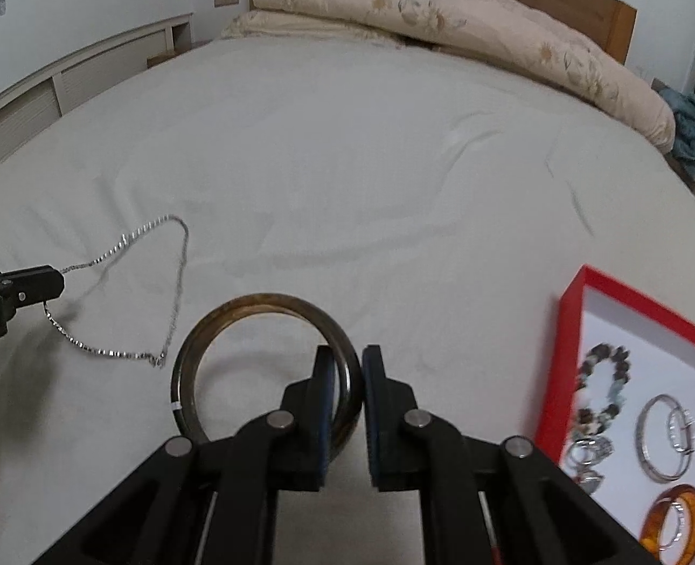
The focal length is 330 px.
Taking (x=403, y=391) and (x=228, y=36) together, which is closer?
(x=403, y=391)

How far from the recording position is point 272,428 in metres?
0.074

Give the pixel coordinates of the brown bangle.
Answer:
(268, 369)

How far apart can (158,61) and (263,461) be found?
186.5 cm

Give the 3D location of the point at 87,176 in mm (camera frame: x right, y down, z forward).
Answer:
(-320, -125, 297)

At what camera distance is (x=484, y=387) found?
16.9 cm

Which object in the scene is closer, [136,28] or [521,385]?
[521,385]

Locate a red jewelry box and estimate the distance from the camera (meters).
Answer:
(569, 315), 0.180 meters

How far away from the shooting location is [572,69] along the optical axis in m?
0.676

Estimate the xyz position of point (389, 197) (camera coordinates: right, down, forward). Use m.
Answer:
(0.036, -0.073, 0.279)

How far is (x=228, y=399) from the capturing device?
15.7cm

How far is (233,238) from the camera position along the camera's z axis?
235mm

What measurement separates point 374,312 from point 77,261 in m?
0.245

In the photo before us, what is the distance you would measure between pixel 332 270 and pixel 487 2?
118.9 cm

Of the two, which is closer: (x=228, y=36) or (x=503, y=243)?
(x=503, y=243)

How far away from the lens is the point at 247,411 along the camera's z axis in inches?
6.06

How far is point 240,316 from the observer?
0.414 feet

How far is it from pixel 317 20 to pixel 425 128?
2.904 ft

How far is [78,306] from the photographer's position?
182mm
